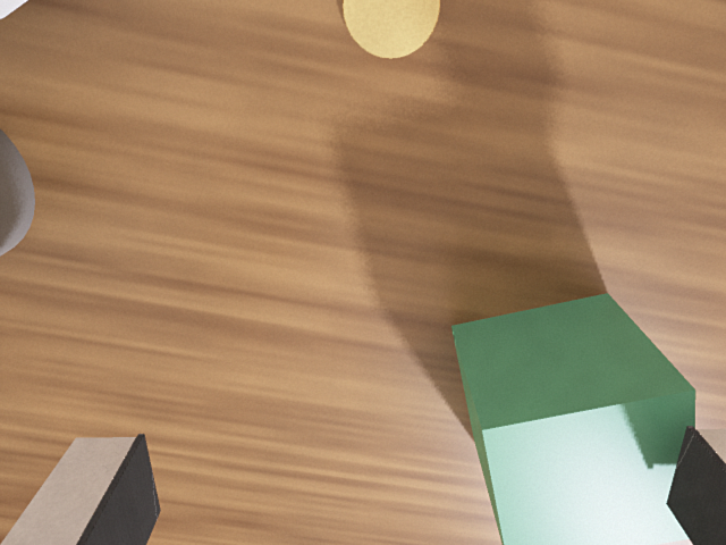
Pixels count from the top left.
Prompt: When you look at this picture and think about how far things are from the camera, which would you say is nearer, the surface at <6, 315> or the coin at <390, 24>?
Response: That would be the coin at <390, 24>.

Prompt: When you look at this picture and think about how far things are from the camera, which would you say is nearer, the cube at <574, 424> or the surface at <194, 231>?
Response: That would be the cube at <574, 424>.

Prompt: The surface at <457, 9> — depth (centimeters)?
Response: Roughly 12.4 centimeters.

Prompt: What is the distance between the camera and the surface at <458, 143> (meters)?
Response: 0.136 meters.

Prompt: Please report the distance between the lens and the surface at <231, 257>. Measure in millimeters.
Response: It's roughly 148 millimeters from the lens.

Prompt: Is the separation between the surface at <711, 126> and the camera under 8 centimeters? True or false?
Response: false

